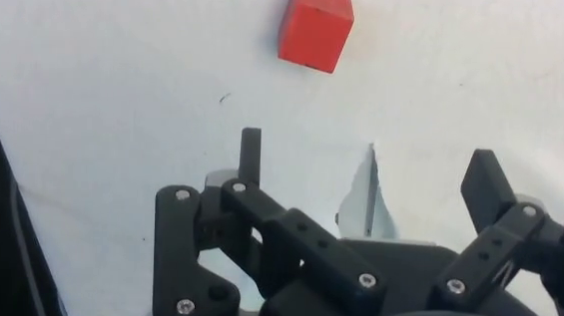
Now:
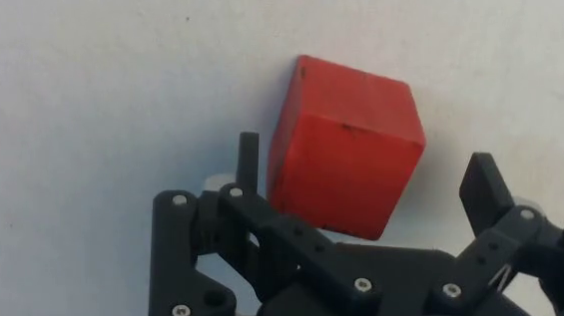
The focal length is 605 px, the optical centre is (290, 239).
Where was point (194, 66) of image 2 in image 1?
out of view
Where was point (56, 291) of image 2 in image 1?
[153, 115]
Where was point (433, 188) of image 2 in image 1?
[364, 57]
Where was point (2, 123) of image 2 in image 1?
[142, 8]
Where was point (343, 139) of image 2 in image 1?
[316, 15]
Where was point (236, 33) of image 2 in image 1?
out of view
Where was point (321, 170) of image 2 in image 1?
[306, 32]
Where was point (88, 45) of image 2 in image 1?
out of view
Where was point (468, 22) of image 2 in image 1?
out of view
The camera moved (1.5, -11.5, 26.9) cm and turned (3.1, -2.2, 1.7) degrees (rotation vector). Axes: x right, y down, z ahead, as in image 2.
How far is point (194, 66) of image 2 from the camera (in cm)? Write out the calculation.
Match in image 1: out of view, so can't triangulate
Depth ≈ 25.5 cm
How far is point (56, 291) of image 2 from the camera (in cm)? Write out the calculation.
Match in image 1: (153, 115)
Lens distortion: small
With the camera's turn undone = (153, 115) rotated by (-3.1, 2.2, -1.7) degrees = (175, 153)
Disparity in y = 153 - 291 = -138 px
Pixels from centre = 153 - 239 = -86 px
Depth = (focal length × move down - pixels from centre × move ahead) / disparity = (605 × (-11.5) - (-86) × 26.9) / (-138) = (-6957.5 - (-2313.4)) / (-138) = -4644.1 / (-138) = 33.7 cm
